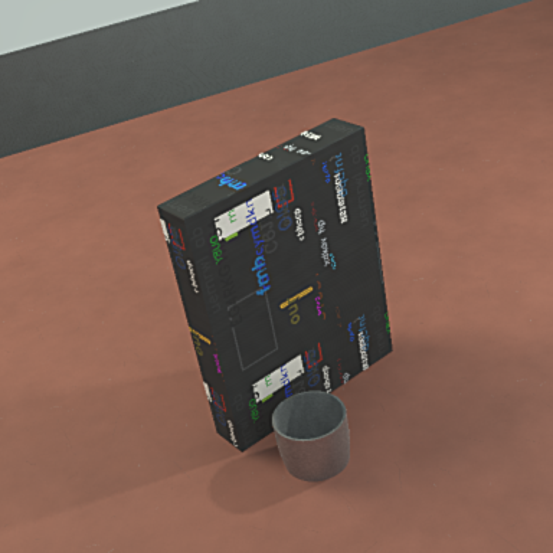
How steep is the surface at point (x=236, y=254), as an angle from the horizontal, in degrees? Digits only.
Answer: 90
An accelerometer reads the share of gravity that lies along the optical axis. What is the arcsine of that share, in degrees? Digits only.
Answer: 32
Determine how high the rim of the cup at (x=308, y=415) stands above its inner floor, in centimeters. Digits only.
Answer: 3.4
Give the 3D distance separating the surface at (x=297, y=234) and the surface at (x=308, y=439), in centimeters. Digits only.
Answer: 12.9
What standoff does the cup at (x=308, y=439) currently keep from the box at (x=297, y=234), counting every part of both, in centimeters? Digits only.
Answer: 1.8
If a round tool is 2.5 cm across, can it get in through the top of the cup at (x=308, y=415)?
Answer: yes
